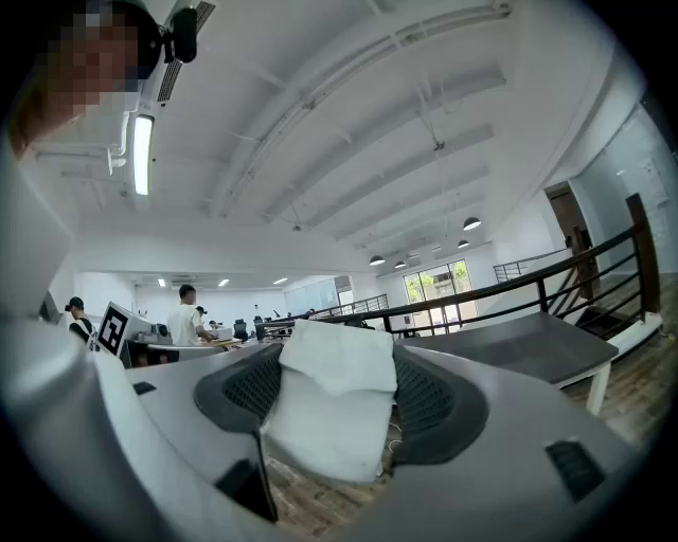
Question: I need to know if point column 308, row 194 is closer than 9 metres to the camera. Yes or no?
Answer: Yes

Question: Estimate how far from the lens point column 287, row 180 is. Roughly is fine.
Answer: 3.0 metres

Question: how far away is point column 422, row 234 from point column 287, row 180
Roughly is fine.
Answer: 6.1 metres

